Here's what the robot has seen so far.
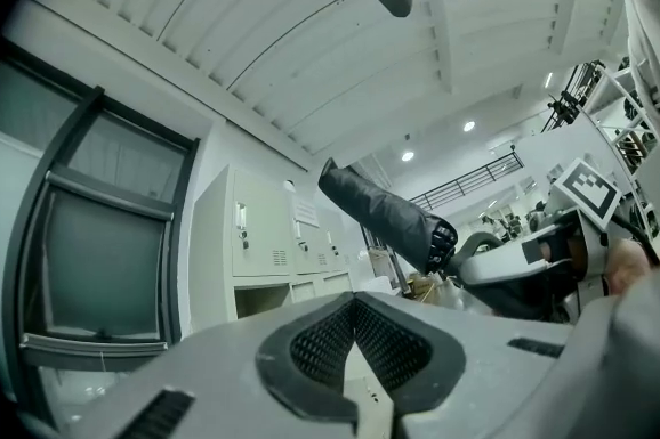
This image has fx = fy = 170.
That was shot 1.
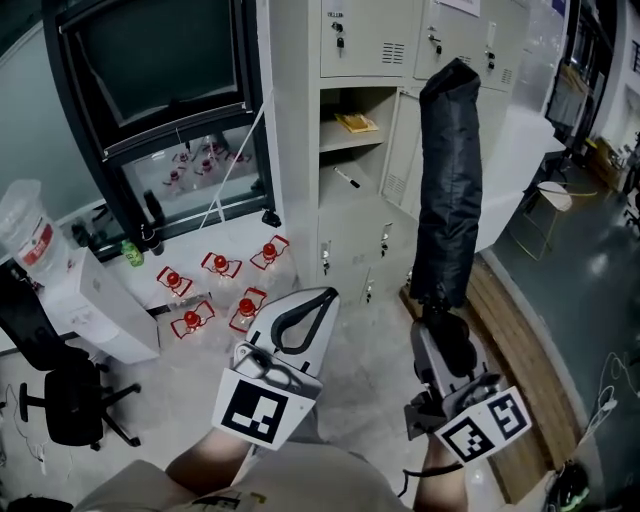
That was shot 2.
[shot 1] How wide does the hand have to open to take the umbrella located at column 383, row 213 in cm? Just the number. 5.5
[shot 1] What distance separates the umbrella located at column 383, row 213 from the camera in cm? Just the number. 20.0
